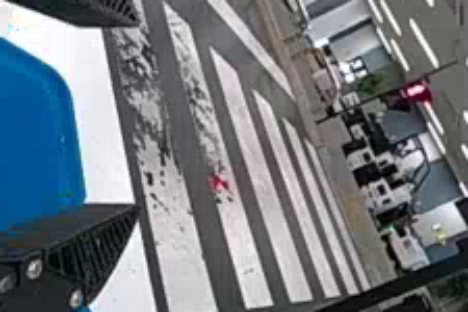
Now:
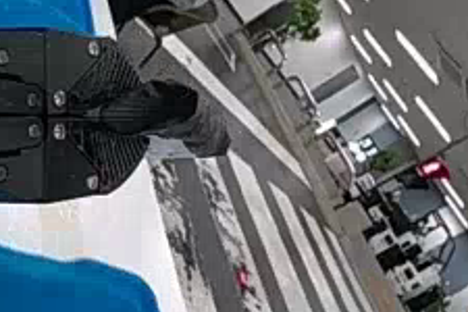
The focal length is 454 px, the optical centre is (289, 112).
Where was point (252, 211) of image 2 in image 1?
[232, 113]
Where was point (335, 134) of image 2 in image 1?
[326, 51]
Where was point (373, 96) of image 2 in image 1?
[369, 17]
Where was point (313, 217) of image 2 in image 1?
[293, 127]
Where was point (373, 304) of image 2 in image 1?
[343, 213]
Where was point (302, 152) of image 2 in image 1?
[288, 63]
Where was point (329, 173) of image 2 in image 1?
[315, 88]
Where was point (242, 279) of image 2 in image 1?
[215, 173]
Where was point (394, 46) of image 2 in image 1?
out of view
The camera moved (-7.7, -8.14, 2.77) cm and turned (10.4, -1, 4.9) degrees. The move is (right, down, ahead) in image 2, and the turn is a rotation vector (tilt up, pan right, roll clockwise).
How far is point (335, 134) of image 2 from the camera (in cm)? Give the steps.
Match in image 1: (326, 51)
Lens distortion: small
Corrected for the turn = (326, 51) rotated by (-10.4, 1, -4.9) degrees = (332, 130)
Disparity in y = 130 - 134 = -4 px, too small to triangulate
Depth ≈ 795.3 cm
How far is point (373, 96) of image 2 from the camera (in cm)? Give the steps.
Match in image 1: (369, 17)
Lens distortion: small
Corrected for the turn = (369, 17) rotated by (-10.4, 1, -4.9) degrees = (371, 94)
Disparity in x = 371 - 373 = -2 px, too small to triangulate
Depth ≈ 791.9 cm
